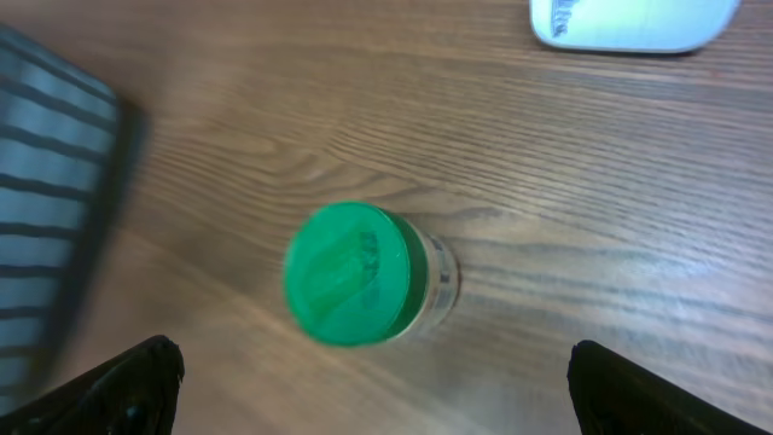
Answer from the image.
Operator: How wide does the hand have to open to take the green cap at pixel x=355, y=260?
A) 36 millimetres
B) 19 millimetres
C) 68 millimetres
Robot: C
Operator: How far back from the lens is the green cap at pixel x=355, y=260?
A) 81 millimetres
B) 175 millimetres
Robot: B
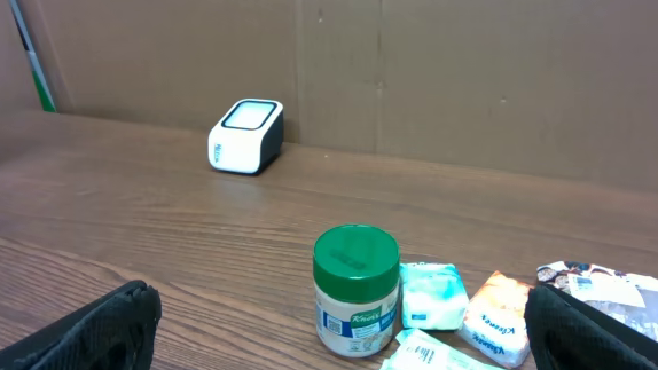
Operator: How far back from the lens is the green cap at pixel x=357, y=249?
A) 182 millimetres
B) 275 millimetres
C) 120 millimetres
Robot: B
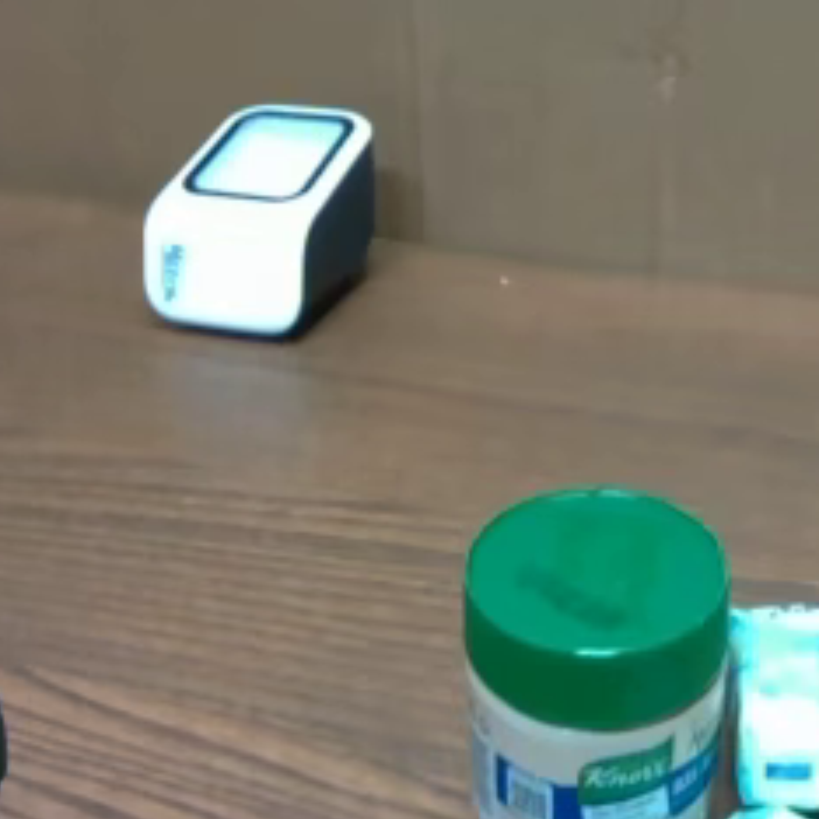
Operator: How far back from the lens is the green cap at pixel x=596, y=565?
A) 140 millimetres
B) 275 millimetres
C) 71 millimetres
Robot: B
